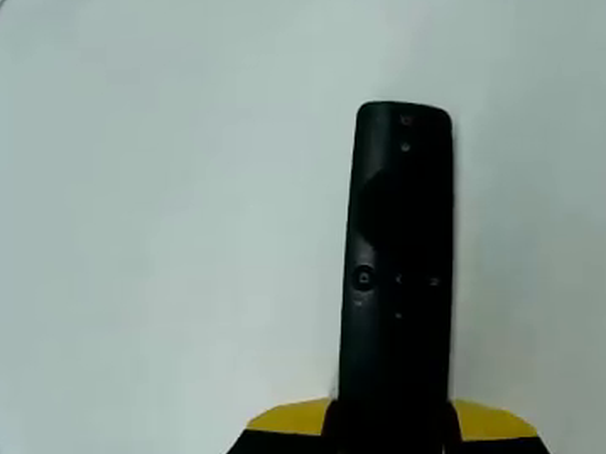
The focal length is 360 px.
Is distance camera to the spot at [537, 97] smaller than 20 cm? True or false? true
Is distance camera to the spot at [174, 316] smaller than 20 cm? True or false? true
Is distance camera to the spot at [162, 122] smaller than 8 cm? True or false? false
